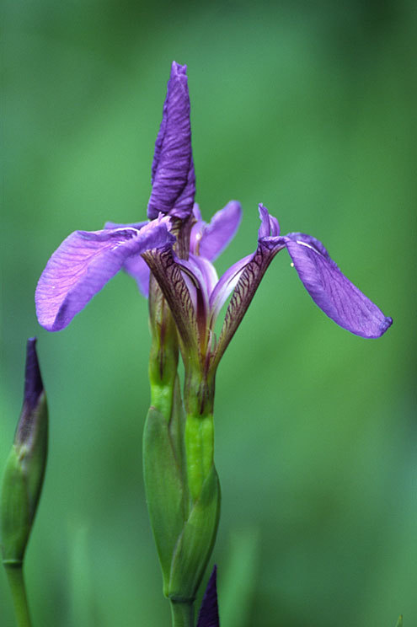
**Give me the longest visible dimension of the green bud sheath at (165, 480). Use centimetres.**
approx. 5.1 centimeters

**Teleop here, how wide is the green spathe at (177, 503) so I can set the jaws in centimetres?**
approx. 1.7 centimeters

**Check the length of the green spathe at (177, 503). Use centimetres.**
approx. 5.2 centimeters

